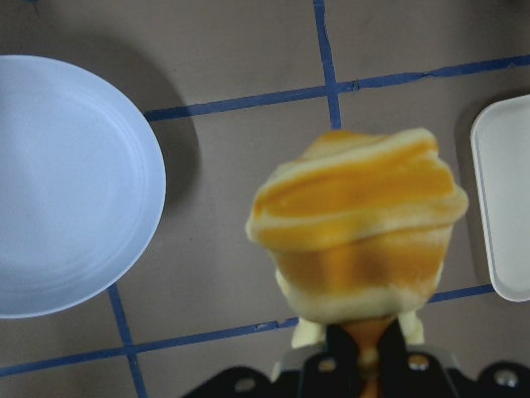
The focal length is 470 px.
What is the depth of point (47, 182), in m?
0.442
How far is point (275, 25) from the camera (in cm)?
42.7
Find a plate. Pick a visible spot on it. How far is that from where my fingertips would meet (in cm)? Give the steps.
Where the fingertips would meet: pixel (358, 324), depth ~ 16.0 cm
Plate: pixel (83, 171), depth ~ 44.2 cm
Ahead = object depth - fingertip depth = 44.2 - 16.0 = 28.2 cm
Right of the fingertips ~ -23.9 cm
Down from the fingertips ~ -4.3 cm
Total distance = sqrt(ahead**2 + right**2 + down**2) = sqrt(28.2**2 + (-23.9)**2 + (-4.3)**2) = 37.2 cm
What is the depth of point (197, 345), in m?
0.499
